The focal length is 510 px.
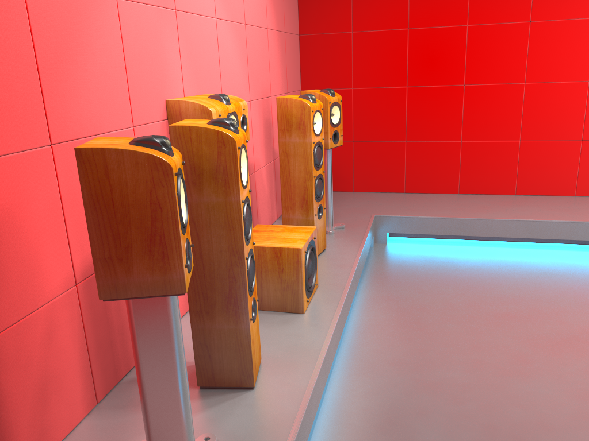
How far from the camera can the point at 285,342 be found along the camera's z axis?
235cm

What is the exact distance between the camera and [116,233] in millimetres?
1303

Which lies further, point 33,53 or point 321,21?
point 321,21

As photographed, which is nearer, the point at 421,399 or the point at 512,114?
the point at 421,399

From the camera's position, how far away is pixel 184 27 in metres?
2.55

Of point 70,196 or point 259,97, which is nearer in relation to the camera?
point 70,196

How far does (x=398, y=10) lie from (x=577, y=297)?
280 cm

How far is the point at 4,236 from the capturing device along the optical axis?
59.0 inches

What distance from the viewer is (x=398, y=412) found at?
223 centimetres

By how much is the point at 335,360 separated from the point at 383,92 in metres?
2.90

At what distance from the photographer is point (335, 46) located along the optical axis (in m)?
4.72

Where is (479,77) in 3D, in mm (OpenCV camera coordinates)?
(1629, -1264, 4494)

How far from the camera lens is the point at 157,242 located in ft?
4.33

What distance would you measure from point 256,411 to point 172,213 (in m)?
0.94

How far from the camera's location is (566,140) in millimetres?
4470

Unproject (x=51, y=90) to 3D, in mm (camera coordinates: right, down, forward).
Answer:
(-793, -425, 1665)

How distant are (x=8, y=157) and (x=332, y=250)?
231 cm

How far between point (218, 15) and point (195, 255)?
1.71 m

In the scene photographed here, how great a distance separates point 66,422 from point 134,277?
81cm

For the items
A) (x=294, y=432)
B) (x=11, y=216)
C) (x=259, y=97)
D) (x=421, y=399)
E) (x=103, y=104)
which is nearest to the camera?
(x=11, y=216)

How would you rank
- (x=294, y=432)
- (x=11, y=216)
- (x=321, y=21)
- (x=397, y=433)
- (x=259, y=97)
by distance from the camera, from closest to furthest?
(x=11, y=216), (x=294, y=432), (x=397, y=433), (x=259, y=97), (x=321, y=21)

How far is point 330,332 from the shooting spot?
7.92 ft

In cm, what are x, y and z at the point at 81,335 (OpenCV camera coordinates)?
(-77, 42, 185)
